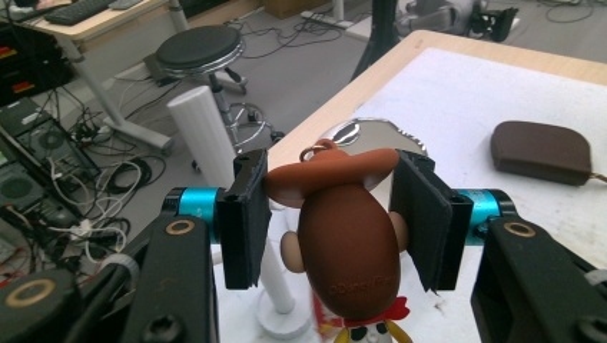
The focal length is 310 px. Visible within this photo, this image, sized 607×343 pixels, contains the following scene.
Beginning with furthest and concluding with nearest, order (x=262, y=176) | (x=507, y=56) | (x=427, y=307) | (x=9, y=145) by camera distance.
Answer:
1. (x=9, y=145)
2. (x=507, y=56)
3. (x=427, y=307)
4. (x=262, y=176)

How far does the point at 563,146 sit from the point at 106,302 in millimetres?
496

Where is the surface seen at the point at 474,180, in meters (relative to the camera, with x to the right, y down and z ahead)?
(0.222, 0.012, 0.403)

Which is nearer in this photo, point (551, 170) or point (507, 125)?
point (551, 170)

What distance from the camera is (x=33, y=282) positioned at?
0.180 feet

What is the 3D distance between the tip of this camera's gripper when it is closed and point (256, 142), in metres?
1.31

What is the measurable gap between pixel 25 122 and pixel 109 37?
53.6cm

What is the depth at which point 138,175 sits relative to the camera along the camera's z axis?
1398mm

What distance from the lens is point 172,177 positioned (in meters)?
1.38

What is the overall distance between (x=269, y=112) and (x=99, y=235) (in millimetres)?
919

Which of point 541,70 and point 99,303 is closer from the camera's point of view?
point 99,303

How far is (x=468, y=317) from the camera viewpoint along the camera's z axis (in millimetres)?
295

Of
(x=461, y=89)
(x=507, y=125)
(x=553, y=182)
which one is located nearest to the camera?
(x=553, y=182)

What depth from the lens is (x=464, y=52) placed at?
652 mm

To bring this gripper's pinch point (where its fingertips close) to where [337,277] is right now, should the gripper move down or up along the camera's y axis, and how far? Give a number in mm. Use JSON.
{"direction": "down", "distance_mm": 19}

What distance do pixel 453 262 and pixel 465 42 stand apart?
2.453 feet

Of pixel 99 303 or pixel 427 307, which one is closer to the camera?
pixel 99 303

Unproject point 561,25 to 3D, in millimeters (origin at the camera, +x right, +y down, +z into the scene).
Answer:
(1505, -857, 1800)

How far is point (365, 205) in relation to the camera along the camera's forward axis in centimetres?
8.7

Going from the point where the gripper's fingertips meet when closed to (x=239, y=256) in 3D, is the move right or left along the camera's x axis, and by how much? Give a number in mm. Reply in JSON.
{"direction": "left", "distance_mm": 26}

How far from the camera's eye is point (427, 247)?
0.08 metres

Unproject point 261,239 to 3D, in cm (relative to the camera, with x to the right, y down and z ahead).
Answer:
(-1.3, 2.0, 9.4)

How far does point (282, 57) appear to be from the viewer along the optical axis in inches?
77.43

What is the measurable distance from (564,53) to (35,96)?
3.15m

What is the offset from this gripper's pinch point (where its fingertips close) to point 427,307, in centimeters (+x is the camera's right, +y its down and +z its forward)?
(11.2, 12.7, 19.2)

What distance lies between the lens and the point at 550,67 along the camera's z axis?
571 millimetres

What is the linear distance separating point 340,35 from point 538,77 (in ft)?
5.73
